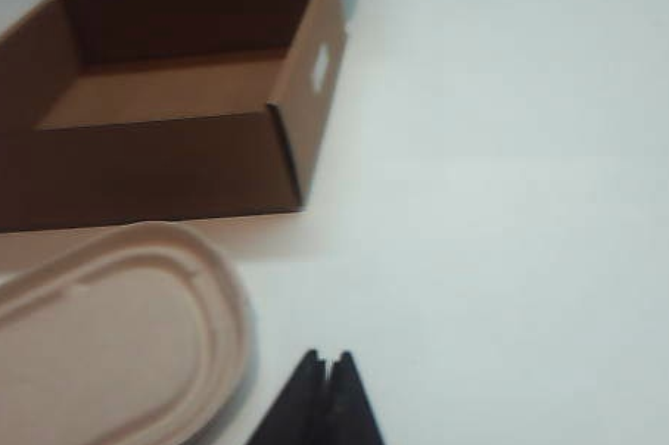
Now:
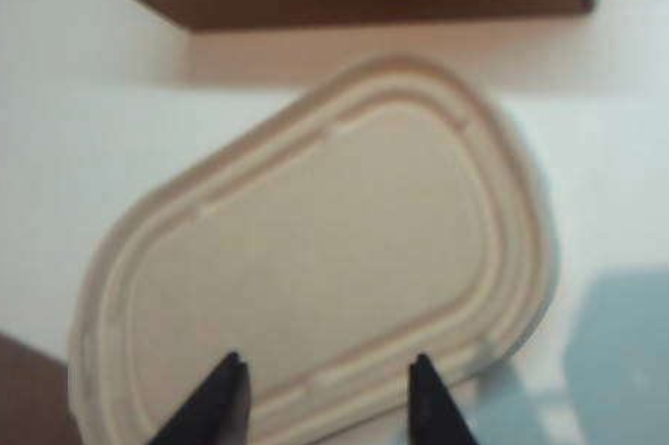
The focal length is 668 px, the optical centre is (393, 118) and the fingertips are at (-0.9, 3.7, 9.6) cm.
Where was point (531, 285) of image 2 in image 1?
[228, 385]
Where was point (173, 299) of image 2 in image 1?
out of view
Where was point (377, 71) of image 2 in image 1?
[124, 243]
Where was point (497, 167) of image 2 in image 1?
[216, 299]
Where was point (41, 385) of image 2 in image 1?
out of view
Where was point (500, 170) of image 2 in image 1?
[218, 302]
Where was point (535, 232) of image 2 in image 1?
[239, 345]
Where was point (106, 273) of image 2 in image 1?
out of view
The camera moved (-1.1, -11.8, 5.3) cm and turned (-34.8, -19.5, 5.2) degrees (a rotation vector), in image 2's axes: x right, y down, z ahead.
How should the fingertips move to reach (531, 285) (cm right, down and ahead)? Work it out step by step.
Same point in image 1: (228, 385)
Lens distortion: small
Corrected for the turn = (228, 385) rotated by (34.8, 19.5, -5.2) degrees = (473, -38)
Shift in y = -38 - 285 = -323 px
Pixels from centre = -38 - 118 = -156 px
Depth = (focal length × move down - pixels from centre × move ahead) / shift = (668 × (-11.8) - (-156) × 5.3) / (-323) = (-7882.4 - (-826.8)) / (-323) = -7055.6 / (-323) = 21.8 cm
Right of the camera = (x - centre x) × depth / focal length = (531 - 393) × 21.8 / 668 = 4.5 cm
Down from the camera = (y - centre y) × depth / focal length = (285 - 118) × 21.8 / 668 = 5.5 cm
Offset = (right, down, depth) - fingertips = (4.5, 5.5, 21.8) - (-0.9, 3.7, 9.6) = (5.4, 1.8, 12.2) cm
Between the fingers? no
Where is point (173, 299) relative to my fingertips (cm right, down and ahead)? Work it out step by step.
Same point in image 1: out of view, so can't triangulate
Depth by eye ≈ 27.5 cm
Right of the camera = (x - centre x) × depth / focal length = (173 - 393) × 27.5 / 668 = -9.1 cm
Down from the camera = (y - centre y) × depth / focal length = (299 - 118) × 27.5 / 668 = 7.5 cm
Offset = (right, down, depth) - fingertips = (-9.1, 7.5, 27.5) - (-0.9, 3.7, 9.6) = (-8.2, 3.8, 17.9) cm
Between the fingers? no
